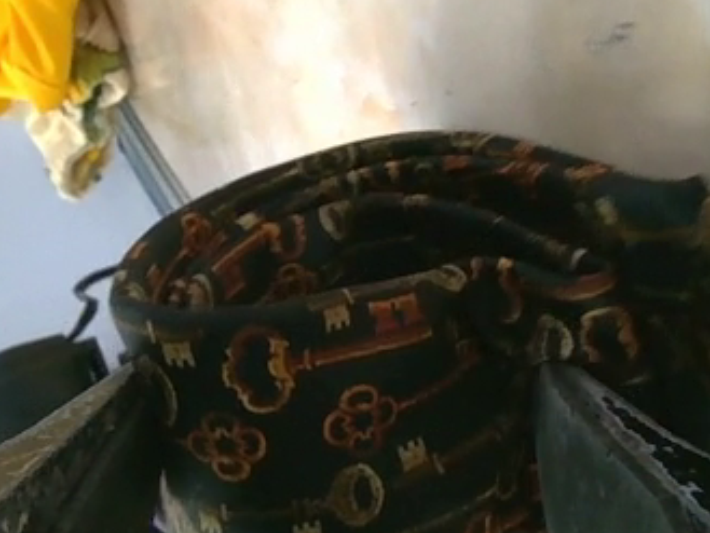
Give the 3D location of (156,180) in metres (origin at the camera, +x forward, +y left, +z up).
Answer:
(0.605, 0.128, 0.056)

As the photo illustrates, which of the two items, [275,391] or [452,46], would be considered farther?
[452,46]

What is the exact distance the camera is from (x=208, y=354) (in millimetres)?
125

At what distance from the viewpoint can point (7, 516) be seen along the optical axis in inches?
3.39

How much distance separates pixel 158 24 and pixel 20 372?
17.1cm

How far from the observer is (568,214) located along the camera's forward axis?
0.447ft

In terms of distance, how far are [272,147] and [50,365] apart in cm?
18.0

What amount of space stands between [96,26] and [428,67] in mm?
403

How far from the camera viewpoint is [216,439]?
0.13 meters

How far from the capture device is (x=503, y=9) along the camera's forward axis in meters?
0.15

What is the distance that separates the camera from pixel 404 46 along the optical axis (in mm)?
194

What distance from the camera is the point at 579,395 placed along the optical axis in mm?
124

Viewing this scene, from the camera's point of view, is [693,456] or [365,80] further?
[365,80]

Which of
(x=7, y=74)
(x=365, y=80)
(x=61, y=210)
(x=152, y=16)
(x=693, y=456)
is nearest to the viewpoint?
(x=693, y=456)

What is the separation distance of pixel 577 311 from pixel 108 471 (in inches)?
2.54

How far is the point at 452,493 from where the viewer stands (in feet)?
0.43

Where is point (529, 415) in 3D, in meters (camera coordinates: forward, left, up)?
(0.136, -0.026, -0.022)

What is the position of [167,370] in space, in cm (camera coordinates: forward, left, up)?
(12.9, 2.6, -1.4)

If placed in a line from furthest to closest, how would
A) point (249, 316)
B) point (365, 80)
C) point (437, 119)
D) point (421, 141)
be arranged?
point (365, 80) > point (437, 119) > point (421, 141) > point (249, 316)

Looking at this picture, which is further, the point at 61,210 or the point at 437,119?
the point at 61,210

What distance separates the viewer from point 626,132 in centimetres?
13.5

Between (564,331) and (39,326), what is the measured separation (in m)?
0.73

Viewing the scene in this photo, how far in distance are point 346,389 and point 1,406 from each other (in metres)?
0.33
